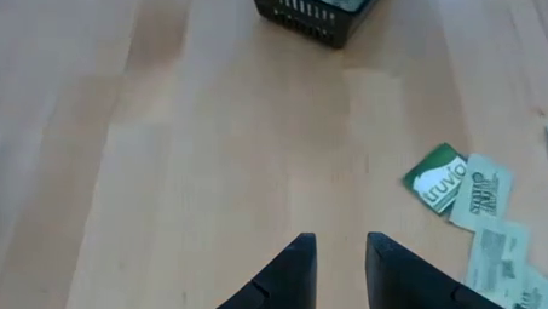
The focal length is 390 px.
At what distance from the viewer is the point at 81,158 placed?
11.91 inches

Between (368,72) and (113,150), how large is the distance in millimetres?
217

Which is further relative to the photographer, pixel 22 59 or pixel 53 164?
pixel 22 59

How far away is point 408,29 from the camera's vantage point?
0.36m

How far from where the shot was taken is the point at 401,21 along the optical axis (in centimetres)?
36.9

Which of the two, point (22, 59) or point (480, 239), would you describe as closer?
point (480, 239)

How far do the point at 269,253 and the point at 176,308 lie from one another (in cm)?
6.8

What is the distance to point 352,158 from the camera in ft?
0.97

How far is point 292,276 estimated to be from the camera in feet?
0.24

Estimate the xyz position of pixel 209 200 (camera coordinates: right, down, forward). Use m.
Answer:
(-0.046, 0.033, 0.281)

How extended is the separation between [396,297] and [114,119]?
0.963 ft

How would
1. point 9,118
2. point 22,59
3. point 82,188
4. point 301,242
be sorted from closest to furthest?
1. point 301,242
2. point 82,188
3. point 9,118
4. point 22,59

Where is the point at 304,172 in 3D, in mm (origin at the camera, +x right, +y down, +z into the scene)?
(23, 14, 290)

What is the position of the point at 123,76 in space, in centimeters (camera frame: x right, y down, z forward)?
(-12.7, -6.5, 34.3)

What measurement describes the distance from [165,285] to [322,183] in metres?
0.13

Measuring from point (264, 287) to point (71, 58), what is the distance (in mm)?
351

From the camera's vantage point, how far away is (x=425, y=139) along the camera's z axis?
11.87 inches

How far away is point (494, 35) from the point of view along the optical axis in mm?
356

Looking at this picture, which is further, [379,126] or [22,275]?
[379,126]

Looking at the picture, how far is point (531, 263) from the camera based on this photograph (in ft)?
0.81

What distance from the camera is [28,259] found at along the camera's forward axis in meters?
0.26

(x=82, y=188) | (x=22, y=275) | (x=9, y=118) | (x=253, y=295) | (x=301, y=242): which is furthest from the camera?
(x=9, y=118)

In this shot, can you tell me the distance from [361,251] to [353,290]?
1.05 inches
